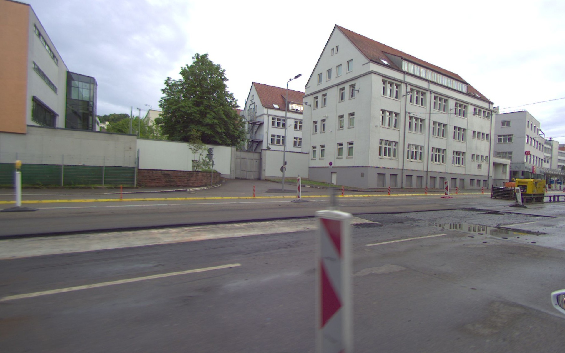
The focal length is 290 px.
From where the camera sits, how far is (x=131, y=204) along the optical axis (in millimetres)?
11381

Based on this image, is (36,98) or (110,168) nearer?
(110,168)

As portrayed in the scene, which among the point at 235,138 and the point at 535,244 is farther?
the point at 235,138

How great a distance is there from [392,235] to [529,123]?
87.7m

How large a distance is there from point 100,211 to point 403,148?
124 feet

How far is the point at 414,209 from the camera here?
13339 millimetres

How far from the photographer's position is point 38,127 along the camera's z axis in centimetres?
2420

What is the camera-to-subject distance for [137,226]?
757 centimetres

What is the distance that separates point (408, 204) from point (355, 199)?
2.87 meters

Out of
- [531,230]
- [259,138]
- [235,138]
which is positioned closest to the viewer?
[531,230]

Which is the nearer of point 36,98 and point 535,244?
point 535,244

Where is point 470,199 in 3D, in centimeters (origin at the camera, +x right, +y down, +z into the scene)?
(1193, 128, 1857)

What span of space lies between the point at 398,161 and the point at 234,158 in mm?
22604

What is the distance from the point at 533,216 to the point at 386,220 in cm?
672

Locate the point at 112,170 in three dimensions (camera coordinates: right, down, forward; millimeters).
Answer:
(-13323, -575, 22383)

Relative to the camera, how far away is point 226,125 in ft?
138

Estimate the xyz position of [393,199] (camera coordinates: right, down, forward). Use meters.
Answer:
(6.43, 1.19, 17.17)

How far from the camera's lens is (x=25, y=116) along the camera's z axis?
78.6ft

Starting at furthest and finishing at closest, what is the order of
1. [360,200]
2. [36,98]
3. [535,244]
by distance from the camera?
1. [36,98]
2. [360,200]
3. [535,244]

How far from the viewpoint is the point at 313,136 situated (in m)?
45.3

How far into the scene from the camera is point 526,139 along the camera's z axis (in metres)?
71.0

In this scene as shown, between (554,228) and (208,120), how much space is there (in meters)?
34.5

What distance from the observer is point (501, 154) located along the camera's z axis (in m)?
56.6
